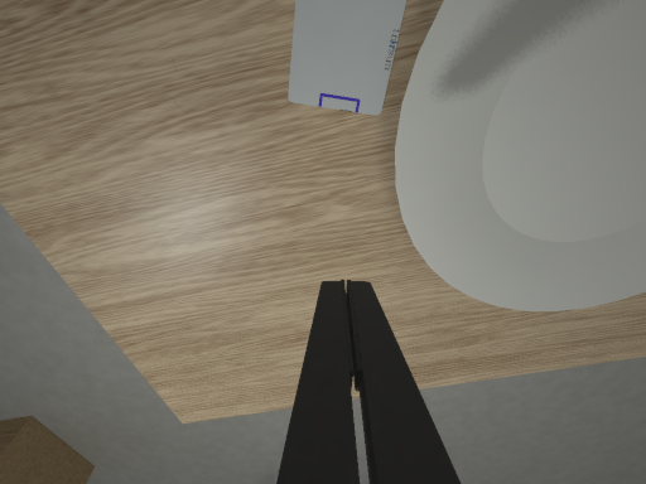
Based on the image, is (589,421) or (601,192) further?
(589,421)

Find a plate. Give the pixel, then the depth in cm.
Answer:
(529, 151), 19.1 cm

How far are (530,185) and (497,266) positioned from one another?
0.060m

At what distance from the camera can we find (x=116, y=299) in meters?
0.252

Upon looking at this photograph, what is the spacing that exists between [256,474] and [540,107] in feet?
7.416

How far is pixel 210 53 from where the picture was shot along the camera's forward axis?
0.543 ft

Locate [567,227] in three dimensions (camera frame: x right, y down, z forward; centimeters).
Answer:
(17.0, -1.0, 21.8)

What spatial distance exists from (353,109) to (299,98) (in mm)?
31

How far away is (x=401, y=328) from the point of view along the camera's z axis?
10.74 inches

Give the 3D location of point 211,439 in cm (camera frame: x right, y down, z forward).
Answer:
(-58.3, 103.0, 163.4)

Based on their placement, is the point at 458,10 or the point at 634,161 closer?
the point at 458,10

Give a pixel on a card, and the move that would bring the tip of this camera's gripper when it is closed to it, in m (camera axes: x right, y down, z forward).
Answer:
[343,53], offset (0.003, -0.117, 0.054)

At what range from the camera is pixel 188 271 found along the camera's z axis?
23.9 cm

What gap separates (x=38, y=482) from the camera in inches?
58.01

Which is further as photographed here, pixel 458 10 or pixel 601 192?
pixel 601 192

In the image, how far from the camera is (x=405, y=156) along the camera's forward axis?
180 mm

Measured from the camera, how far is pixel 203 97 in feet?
0.579

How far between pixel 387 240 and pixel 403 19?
0.131 m

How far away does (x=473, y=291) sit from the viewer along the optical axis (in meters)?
0.232
